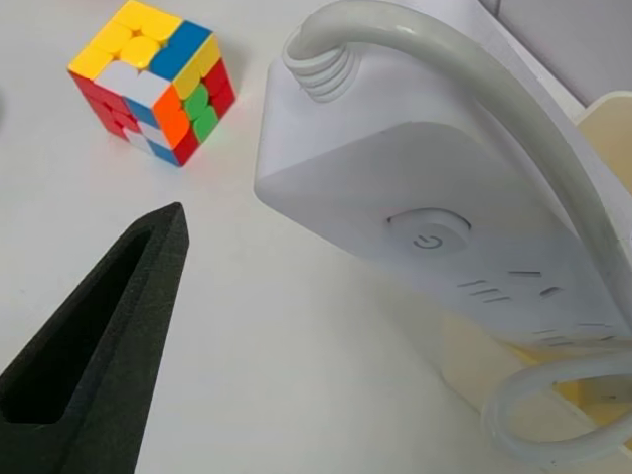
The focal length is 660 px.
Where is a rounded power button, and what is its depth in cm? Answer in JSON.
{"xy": [430, 230], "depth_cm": 14.0}
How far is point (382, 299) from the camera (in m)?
0.328
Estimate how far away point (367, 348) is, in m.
0.318
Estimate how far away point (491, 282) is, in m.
0.157
